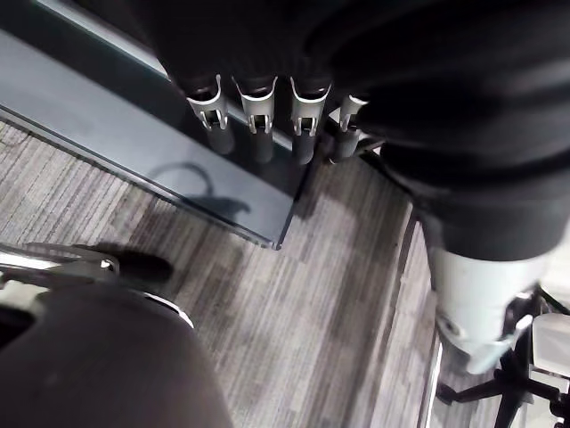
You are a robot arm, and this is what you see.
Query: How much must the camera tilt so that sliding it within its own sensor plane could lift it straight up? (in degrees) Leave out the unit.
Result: 64
